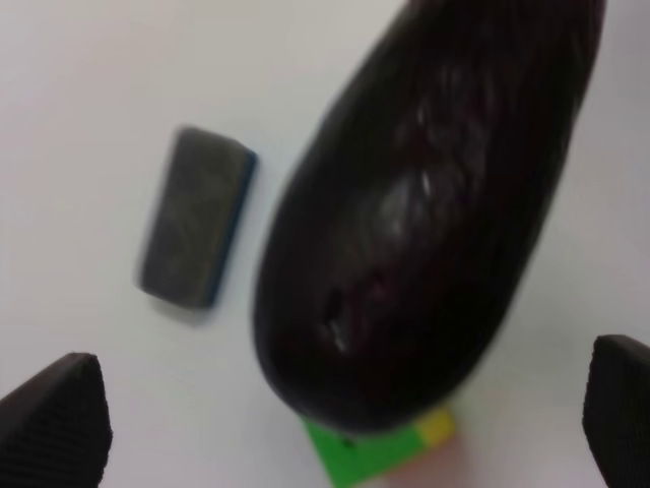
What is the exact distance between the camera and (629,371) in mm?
100

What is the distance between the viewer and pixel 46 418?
0.301 feet

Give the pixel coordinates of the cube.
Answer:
[376,451]

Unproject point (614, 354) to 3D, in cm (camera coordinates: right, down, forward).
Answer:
(5.1, 1.8, 10.7)

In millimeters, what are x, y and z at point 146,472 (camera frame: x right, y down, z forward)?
(-90, 114, 315)

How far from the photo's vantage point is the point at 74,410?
98 mm

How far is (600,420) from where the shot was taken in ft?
0.326

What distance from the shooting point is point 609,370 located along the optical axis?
0.107 metres

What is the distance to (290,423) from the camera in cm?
31.0

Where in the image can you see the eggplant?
(427, 225)

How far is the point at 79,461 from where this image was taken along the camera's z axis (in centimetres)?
8.9

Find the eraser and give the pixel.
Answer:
[194,229]

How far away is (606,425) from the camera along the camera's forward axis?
0.321 feet
